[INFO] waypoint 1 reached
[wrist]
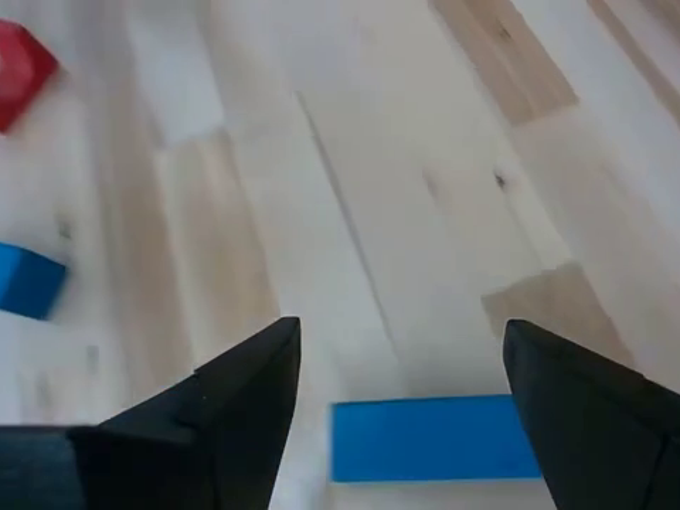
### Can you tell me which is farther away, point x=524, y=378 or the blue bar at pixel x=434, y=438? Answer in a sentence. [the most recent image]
As for point x=524, y=378 and the blue bar at pixel x=434, y=438, the farther away is the blue bar at pixel x=434, y=438.

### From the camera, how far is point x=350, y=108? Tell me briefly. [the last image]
The camera is separated from point x=350, y=108 by 25.1 cm.

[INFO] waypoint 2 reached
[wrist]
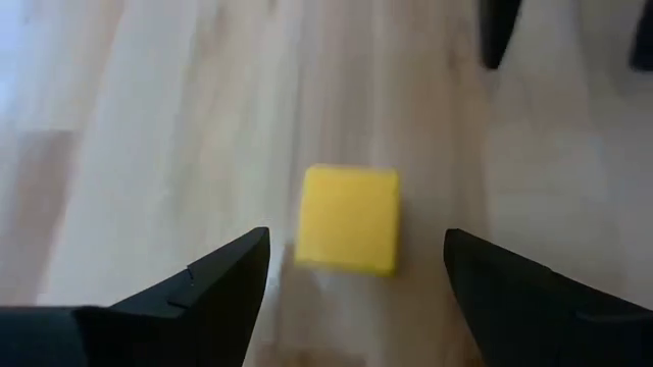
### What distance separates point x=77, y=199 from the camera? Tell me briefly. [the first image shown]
Looking through the camera, point x=77, y=199 is about 26.5 cm away.

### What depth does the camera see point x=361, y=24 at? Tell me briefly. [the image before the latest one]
The distance from the camera to point x=361, y=24 is 27.2 cm.

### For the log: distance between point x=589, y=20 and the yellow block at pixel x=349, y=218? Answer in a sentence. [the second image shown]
Point x=589, y=20 and the yellow block at pixel x=349, y=218 are 13.8 cm apart.

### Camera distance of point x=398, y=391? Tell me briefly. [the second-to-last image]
Measured from the camera, point x=398, y=391 is 19.3 cm away.

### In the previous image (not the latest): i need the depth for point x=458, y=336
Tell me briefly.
The scene depth at point x=458, y=336 is 19.7 cm.

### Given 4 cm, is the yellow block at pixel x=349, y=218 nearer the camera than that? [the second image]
no

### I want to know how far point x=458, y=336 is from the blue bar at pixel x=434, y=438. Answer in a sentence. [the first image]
In the real scene, point x=458, y=336 and the blue bar at pixel x=434, y=438 are separated by 4.5 cm, point to point.

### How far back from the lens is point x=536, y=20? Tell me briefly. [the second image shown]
Point x=536, y=20 has a depth from the camera of 14.2 cm.

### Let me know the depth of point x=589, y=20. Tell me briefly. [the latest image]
The distance from the camera to point x=589, y=20 is 13.9 cm.

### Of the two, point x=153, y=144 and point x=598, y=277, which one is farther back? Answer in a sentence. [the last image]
Seen from the camera, of point x=153, y=144 and point x=598, y=277 the further one is point x=153, y=144.

